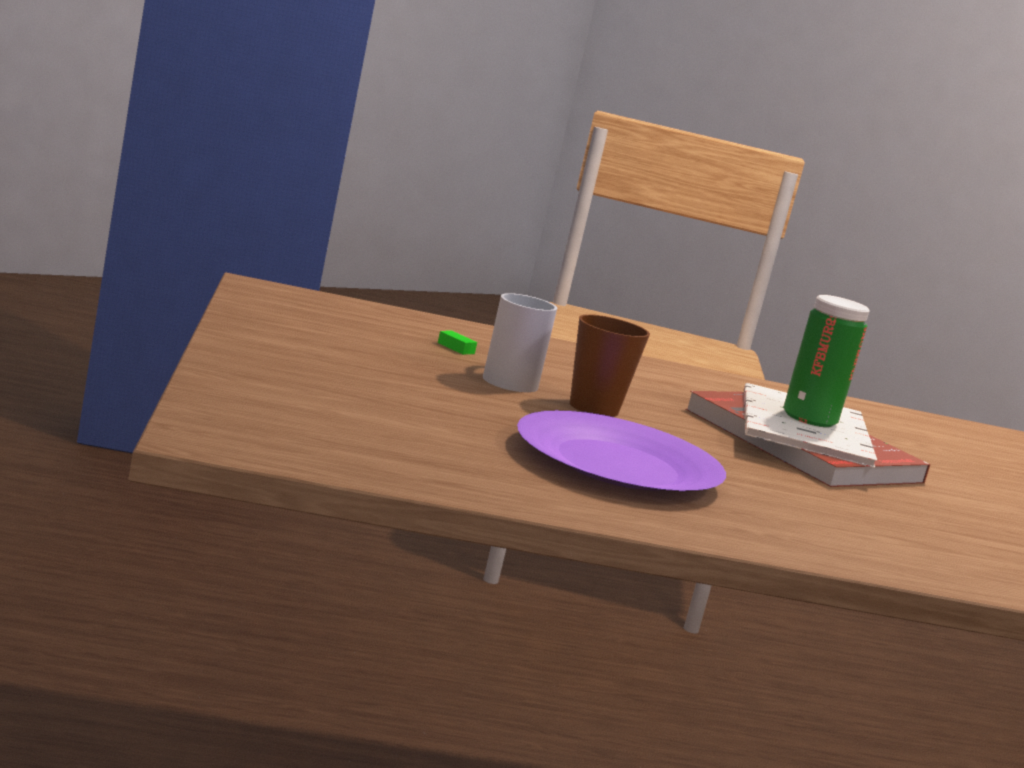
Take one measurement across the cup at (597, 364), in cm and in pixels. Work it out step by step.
Physical size ~ 7.1 cm
Edge pixels: (574, 361), (635, 370)
Size in pixels = sqrt((635 - 574)**2 + (370 - 361)**2) = 62 px
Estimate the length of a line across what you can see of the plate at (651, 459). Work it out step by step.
Physical size ~ 21.9 cm
Edge pixels: (518, 427), (724, 478)
Size in pixels = sqrt((724 - 518)**2 + (478 - 427)**2) = 212 px
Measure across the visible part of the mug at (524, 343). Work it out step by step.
Physical size ~ 6.6 cm
Edge pixels: (492, 336), (546, 349)
Size in pixels = sqrt((546 - 492)**2 + (349 - 336)**2) = 56 px
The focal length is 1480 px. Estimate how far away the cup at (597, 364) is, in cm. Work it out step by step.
Depth = focal length * physical size / size in pixels = 1480 * 7.1 / 62 = 169.5 cm
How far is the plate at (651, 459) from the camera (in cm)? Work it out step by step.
Depth = focal length * physical size / size in pixels = 1480 * 21.9 / 212 = 152.9 cm
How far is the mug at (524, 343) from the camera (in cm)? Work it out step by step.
Depth = focal length * physical size / size in pixels = 1480 * 6.6 / 56 = 174.4 cm
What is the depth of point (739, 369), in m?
2.768
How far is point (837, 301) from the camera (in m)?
1.736
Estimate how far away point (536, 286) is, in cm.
524.7
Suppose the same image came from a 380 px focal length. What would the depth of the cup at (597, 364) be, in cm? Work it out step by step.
Depth = focal length * physical size / size in pixels = 380 * 7.1 / 62 = 43.5 cm
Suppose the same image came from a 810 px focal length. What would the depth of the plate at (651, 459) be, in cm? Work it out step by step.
Depth = focal length * physical size / size in pixels = 810 * 21.9 / 212 = 83.7 cm
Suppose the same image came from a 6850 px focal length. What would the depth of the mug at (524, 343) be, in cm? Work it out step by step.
Depth = focal length * physical size / size in pixels = 6850 * 6.6 / 56 = 807.3 cm
